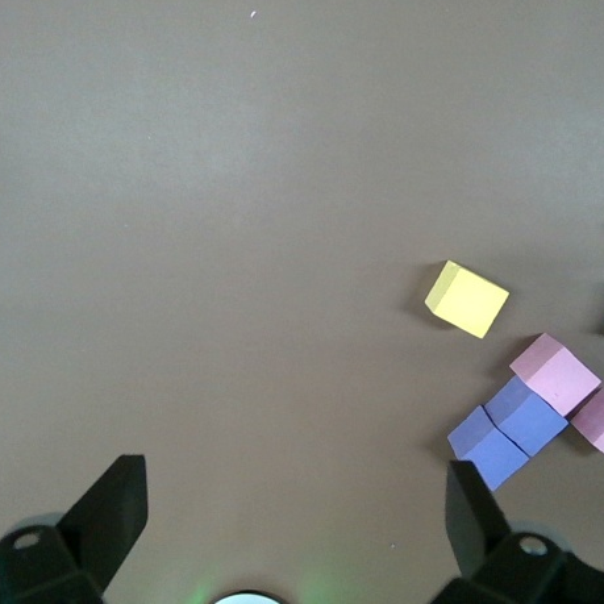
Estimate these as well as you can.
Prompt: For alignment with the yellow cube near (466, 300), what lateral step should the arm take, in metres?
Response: Right by 0.160 m

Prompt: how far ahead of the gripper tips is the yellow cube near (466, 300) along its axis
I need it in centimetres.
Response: 39.8 cm

